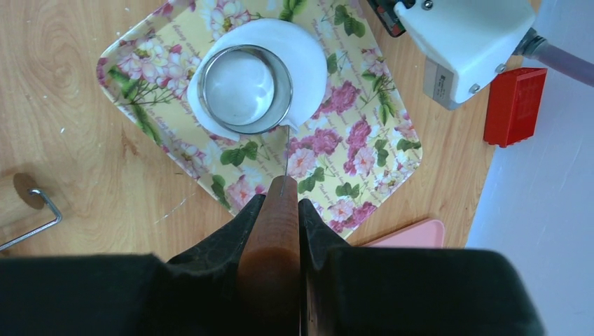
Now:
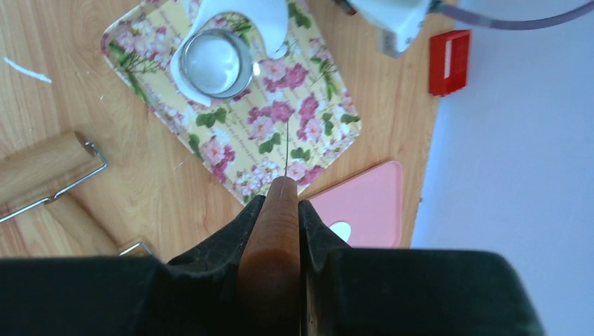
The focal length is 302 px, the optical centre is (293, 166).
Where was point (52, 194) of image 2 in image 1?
out of view
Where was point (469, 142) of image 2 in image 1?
[532, 204]
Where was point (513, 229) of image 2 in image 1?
out of view
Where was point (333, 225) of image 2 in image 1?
hidden
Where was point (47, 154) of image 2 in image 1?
out of view
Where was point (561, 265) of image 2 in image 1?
out of view
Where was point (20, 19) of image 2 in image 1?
out of view
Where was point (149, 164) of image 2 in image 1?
[123, 216]
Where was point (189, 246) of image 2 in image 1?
hidden
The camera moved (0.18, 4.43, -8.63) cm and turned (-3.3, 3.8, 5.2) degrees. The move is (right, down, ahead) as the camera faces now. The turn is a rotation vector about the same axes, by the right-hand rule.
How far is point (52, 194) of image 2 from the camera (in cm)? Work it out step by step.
Match in image 1: out of view, so can't triangulate
Depth ~ 29.8 cm
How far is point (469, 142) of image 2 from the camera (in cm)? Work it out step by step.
Match in image 1: (532, 204)
Lens distortion: small
Corrected for the turn = (532, 204) rotated by (3.3, -3.8, -5.2) degrees = (502, 165)
Disparity in x = 502 - 469 = 33 px
Pixels from centre = 502 - 293 = 209 px
Depth = (focal length * move right - pixels from centre * move ahead) / disparity = (302 * 0.18 - 209 * (-8.63)) / 33 = (54.36 - (-1803.67)) / 33 = 1858.03 / 33 = 56.3 cm
